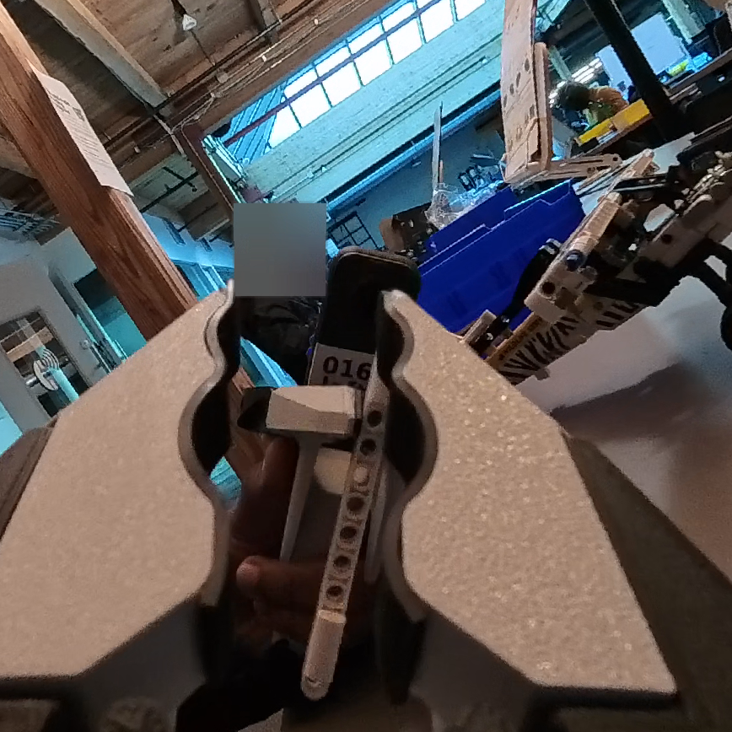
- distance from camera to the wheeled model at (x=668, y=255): 35 centimetres
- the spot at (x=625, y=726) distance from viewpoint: 6 centimetres
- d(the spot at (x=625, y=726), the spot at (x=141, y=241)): 212 centimetres
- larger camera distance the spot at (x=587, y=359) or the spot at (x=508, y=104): the spot at (x=508, y=104)
